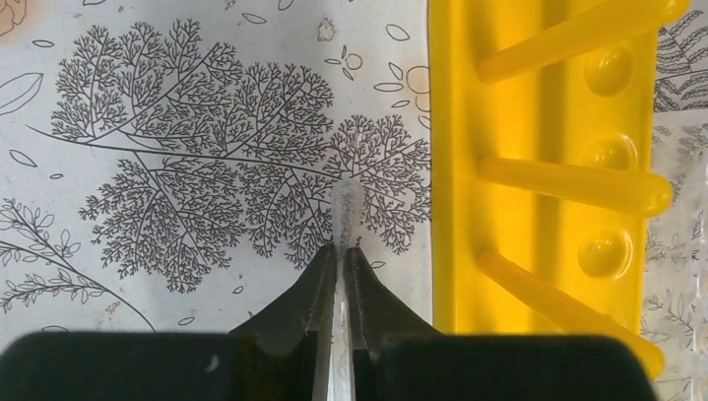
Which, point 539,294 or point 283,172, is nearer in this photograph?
point 539,294

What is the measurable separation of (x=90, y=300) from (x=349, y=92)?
0.376 feet

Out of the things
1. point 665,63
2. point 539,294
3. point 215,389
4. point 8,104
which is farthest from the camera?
point 665,63

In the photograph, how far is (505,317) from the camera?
149 millimetres

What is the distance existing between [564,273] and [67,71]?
18.0 cm

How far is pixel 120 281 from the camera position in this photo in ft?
0.47

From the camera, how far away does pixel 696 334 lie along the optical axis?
0.18m

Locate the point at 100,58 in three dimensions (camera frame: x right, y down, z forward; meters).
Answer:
(-0.082, -0.046, 0.134)

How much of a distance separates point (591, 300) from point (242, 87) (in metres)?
0.14

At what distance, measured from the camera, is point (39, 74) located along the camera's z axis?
13.2 centimetres

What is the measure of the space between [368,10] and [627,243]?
0.12m

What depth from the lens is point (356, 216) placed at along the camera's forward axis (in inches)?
5.98

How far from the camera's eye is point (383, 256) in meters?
0.15

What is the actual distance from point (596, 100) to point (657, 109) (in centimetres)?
3.9

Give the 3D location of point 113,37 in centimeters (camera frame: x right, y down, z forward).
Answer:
(-7.7, -5.2, 13.4)

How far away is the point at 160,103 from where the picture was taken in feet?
0.45

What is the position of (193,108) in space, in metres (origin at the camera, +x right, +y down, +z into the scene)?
(-0.053, -0.030, 0.140)

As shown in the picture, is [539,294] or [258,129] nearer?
[539,294]

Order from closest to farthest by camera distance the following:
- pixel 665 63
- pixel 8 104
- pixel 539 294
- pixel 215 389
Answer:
pixel 215 389 → pixel 539 294 → pixel 8 104 → pixel 665 63

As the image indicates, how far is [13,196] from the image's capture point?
0.445 ft

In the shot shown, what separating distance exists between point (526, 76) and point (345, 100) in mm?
60

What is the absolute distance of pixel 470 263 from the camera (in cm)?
14.5
